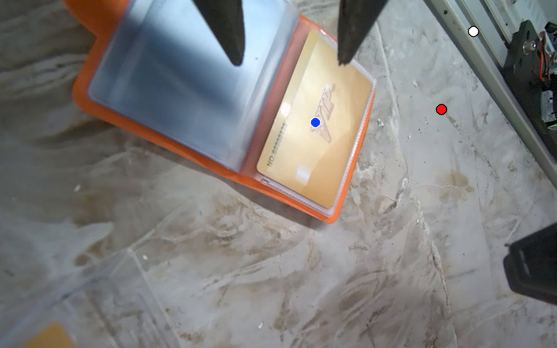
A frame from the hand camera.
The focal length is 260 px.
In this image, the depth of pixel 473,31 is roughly 25.1 centimeters.
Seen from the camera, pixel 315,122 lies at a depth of 15.4 centimeters.
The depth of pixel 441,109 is 23.0 centimeters.
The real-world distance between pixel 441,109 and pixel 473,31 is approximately 8.8 centimeters.
